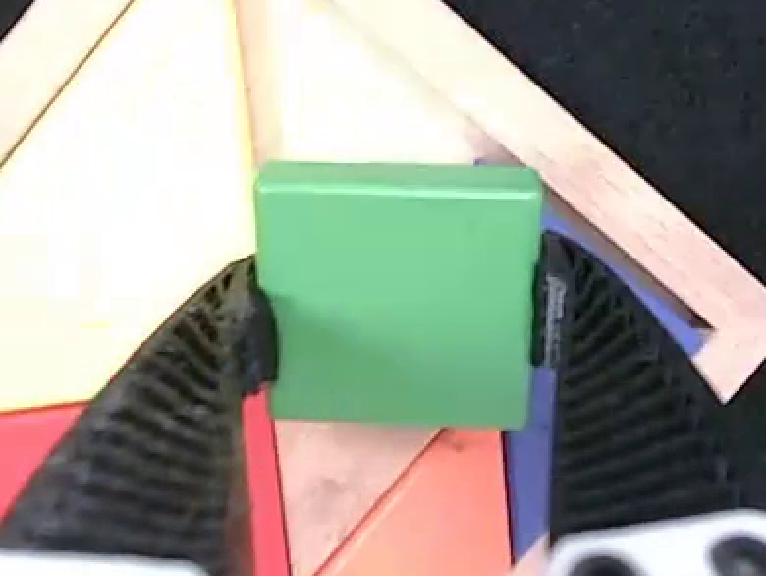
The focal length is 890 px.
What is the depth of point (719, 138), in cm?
15.0
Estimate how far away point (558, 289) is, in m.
0.12
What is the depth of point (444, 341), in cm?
12.2
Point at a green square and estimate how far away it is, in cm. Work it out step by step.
Pixel: (397, 268)
Edges: (266, 292), (533, 297)
Size in the image = √((533 - 266)² + (297 - 292)²) = 267 px
Actual size ≈ 3.6 cm
Depth = focal length × actual size / size in the image = 890 × 3.6 / 267 = 12.0 cm
